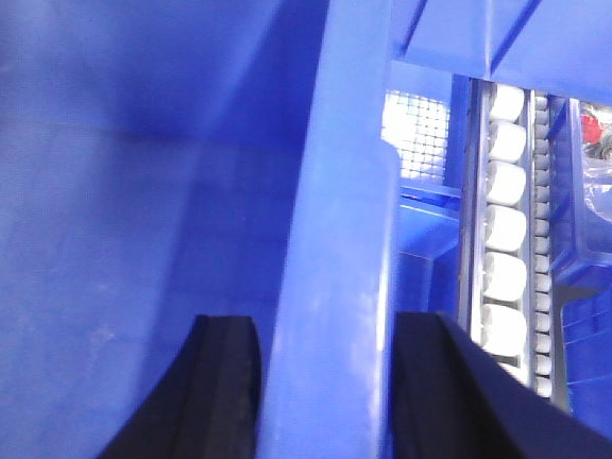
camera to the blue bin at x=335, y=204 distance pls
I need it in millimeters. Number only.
117

